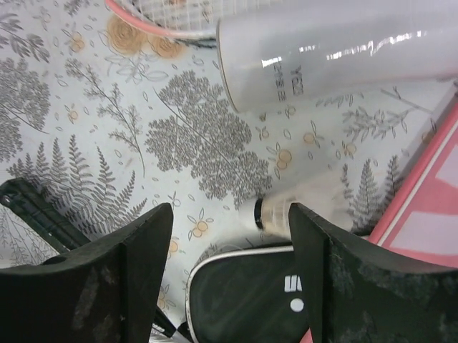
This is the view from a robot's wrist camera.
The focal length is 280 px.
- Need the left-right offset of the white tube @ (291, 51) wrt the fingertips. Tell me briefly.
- 37 mm to the right.
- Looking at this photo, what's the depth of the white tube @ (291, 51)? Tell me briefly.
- Close to 163 mm.
